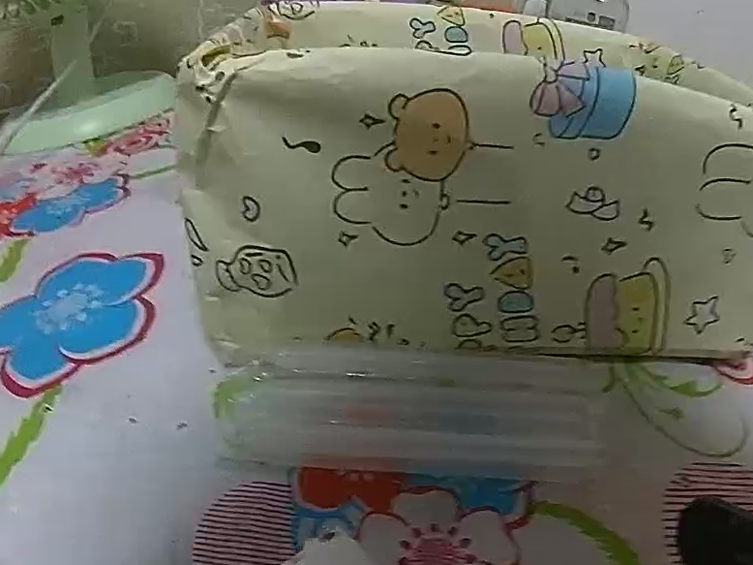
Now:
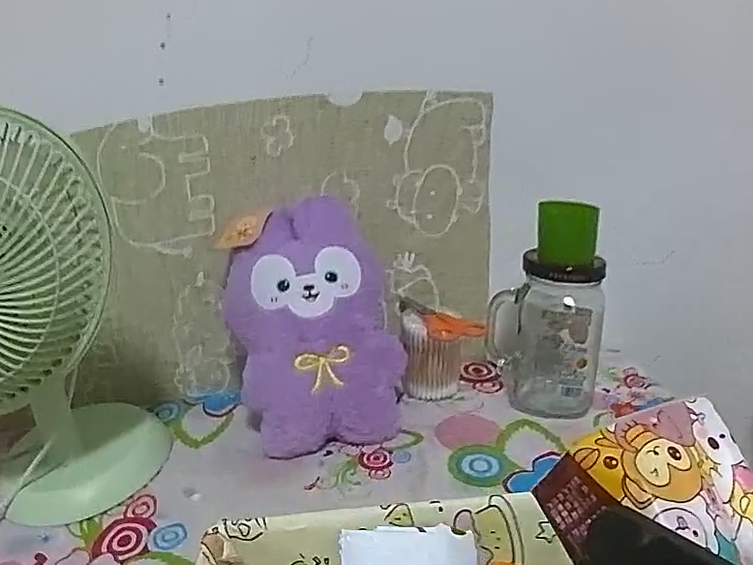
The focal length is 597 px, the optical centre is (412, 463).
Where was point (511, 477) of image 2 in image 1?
hidden
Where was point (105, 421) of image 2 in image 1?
[120, 79]
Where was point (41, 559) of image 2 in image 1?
[39, 165]
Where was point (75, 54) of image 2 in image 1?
out of view
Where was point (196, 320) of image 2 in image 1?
[224, 0]
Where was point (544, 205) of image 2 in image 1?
out of view
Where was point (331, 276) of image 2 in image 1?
out of view
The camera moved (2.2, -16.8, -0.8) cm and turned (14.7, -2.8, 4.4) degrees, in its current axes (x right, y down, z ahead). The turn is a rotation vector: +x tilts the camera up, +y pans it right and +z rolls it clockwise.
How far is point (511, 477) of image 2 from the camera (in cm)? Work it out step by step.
Match in image 1: hidden, so can't triangulate
Estimated depth ~ 44.9 cm
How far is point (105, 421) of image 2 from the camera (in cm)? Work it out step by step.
Match in image 1: (120, 79)
Lens distortion: too large to triangulate
Estimated depth ~ 49.5 cm
